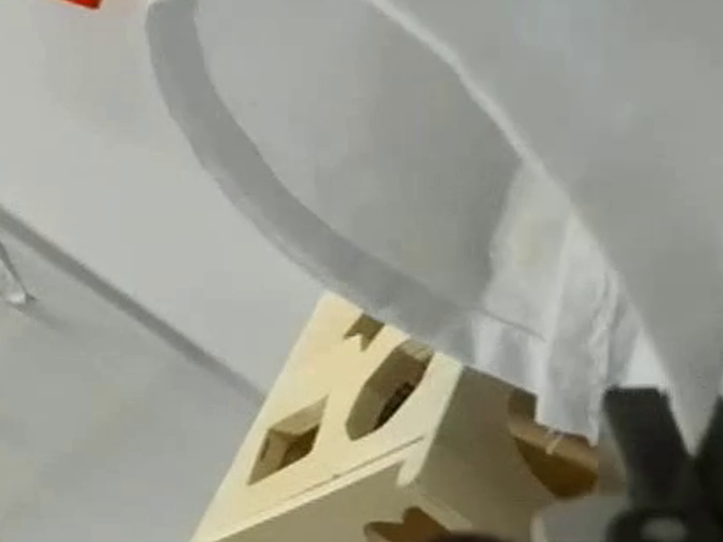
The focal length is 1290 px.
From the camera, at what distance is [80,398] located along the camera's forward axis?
0.65 m

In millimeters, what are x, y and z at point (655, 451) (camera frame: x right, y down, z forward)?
(34, 21, 145)

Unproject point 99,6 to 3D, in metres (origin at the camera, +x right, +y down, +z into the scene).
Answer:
(-0.080, -0.081, 0.406)

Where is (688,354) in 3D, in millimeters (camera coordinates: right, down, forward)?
(43, 11, 168)

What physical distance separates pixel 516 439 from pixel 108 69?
0.702 feet

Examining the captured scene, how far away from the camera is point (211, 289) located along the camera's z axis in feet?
1.79

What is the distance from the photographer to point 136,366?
61.1 centimetres

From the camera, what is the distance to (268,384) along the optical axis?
580 millimetres

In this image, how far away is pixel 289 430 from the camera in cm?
44.6

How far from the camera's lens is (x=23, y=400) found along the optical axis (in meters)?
0.67

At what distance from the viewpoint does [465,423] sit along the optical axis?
337 millimetres

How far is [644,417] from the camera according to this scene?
154 millimetres

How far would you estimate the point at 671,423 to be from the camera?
0.15 meters
